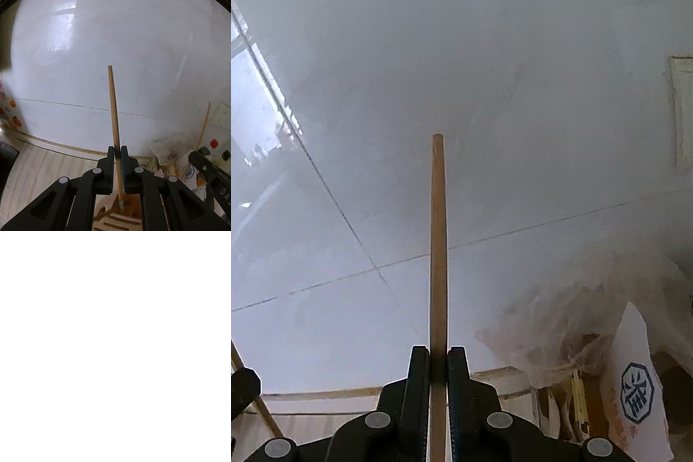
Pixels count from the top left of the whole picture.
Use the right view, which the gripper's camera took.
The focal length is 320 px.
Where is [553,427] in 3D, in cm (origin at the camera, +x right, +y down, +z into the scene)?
(7.6, 15.3, 21.6)

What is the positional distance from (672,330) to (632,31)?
0.223m

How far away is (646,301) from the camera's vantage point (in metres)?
0.246

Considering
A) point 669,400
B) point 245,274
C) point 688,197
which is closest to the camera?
point 669,400

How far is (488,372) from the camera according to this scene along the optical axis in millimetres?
355

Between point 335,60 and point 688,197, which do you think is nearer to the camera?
point 335,60

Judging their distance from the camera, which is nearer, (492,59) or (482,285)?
(492,59)

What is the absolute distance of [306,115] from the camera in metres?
0.189

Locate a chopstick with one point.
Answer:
[438,242]

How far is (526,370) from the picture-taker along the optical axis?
0.799 ft

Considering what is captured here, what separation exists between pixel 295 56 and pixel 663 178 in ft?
0.893

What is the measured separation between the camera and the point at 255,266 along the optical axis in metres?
0.260

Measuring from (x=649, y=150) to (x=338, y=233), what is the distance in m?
0.245

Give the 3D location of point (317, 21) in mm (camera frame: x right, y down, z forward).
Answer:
(-83, -132, 154)

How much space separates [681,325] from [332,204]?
0.292 m

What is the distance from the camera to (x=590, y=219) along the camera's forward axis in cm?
23.9

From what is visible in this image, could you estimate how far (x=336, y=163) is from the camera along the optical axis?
0.210 meters

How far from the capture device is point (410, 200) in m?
0.229
